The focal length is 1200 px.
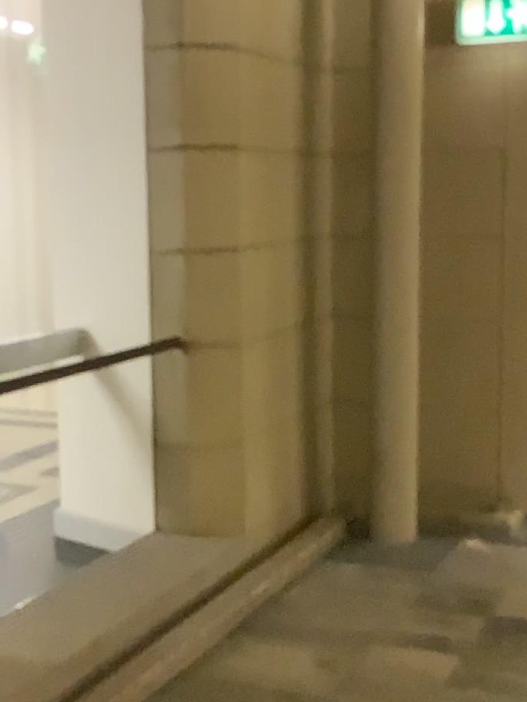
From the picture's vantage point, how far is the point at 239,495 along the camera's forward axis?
495cm

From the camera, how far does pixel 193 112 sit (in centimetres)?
476

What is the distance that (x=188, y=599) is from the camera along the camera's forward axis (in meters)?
4.34

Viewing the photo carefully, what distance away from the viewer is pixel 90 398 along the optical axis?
483cm

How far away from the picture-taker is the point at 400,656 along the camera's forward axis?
3900mm

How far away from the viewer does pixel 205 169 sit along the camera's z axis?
15.8ft
